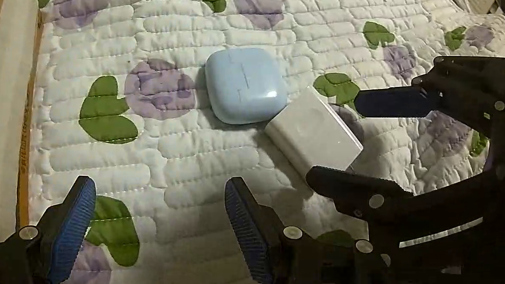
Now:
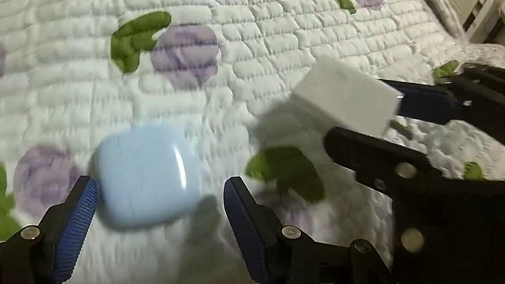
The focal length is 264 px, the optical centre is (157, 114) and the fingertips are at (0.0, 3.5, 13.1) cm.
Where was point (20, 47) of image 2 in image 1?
out of view
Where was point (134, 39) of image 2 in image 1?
out of view
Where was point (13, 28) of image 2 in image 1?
out of view
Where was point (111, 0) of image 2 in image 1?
out of view
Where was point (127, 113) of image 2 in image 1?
[221, 40]
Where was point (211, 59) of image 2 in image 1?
[278, 9]
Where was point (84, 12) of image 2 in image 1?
out of view
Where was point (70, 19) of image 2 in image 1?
out of view
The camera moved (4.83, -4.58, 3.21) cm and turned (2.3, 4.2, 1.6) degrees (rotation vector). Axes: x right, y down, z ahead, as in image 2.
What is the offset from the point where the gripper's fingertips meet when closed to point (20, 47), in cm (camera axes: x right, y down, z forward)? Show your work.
Same point in image 1: out of view, so can't triangulate
Estimated depth ~ 15.3 cm
Right of the camera ~ -9.0 cm
Down from the camera ~ -4.4 cm
Offset = (right, down, depth) - fingertips = (-9.0, -4.4, 15.3) - (0.0, 3.5, 13.1) = (-9.0, -7.9, 2.2) cm
Is that point where the fingertips would close? no
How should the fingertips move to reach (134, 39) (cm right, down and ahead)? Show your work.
Same point in image 1: out of view, so can't triangulate
Estimated depth ~ 16.4 cm
Right of the camera ~ -1.5 cm
Down from the camera ~ -4.8 cm
Offset = (right, down, depth) - fingertips = (-1.5, -4.8, 16.4) - (0.0, 3.5, 13.1) = (-1.5, -8.3, 3.3) cm
Is that point where the fingertips would close? no
